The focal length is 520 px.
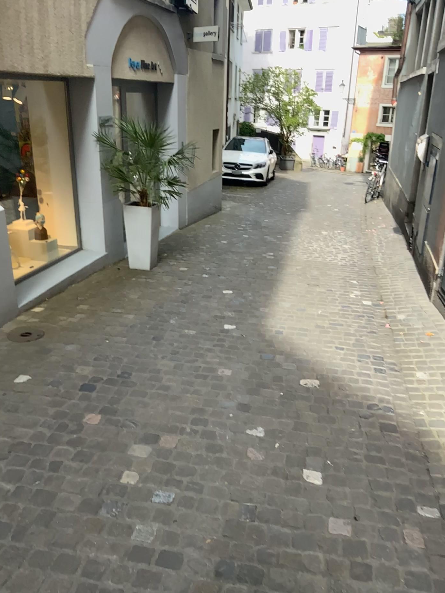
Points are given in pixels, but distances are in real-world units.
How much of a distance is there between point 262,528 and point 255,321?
7.79 feet

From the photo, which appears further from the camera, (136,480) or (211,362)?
(211,362)

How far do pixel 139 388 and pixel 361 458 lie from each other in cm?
136

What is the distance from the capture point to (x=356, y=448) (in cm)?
270

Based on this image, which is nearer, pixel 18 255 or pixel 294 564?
pixel 294 564

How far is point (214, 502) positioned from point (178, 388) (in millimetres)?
1019

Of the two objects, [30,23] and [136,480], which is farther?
[30,23]

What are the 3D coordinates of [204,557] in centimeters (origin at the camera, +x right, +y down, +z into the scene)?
(-7, 100, 198)

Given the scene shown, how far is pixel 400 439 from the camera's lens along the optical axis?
9.19 ft

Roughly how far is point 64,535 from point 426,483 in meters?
1.65

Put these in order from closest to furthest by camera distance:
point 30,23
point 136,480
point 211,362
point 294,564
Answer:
1. point 294,564
2. point 136,480
3. point 211,362
4. point 30,23

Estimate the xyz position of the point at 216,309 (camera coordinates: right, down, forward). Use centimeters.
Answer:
(-5, 11, 463)

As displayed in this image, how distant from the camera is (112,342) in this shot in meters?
3.82

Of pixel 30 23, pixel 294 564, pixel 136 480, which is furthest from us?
pixel 30 23

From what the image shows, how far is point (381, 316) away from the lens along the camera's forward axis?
4.63 m

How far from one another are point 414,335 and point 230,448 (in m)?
2.23

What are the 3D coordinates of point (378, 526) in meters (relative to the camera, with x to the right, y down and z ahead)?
(0.66, 0.97, 2.19)

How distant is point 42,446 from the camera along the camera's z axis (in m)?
2.58

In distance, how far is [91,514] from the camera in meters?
2.16

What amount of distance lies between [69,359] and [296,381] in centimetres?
153

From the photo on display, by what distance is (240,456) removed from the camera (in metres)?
2.60

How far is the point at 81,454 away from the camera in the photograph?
2.54 m

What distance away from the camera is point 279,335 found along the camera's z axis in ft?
13.5
